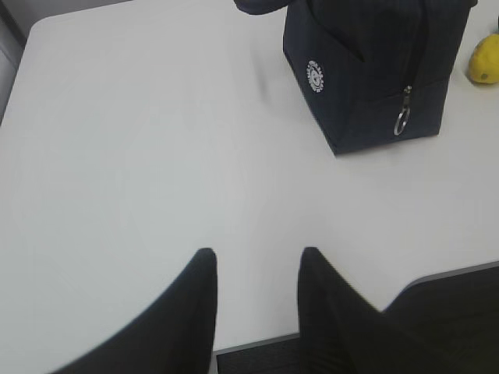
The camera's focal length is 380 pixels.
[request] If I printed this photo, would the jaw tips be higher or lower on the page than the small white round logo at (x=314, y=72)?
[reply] lower
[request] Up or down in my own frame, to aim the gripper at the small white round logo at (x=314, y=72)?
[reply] up
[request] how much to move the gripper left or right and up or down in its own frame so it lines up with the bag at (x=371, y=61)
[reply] 10 cm right, then 5 cm up
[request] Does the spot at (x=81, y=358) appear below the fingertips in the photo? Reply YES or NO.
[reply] YES
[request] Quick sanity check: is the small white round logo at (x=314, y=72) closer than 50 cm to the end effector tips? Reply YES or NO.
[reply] YES
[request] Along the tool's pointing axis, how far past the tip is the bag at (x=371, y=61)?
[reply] roughly 24 cm
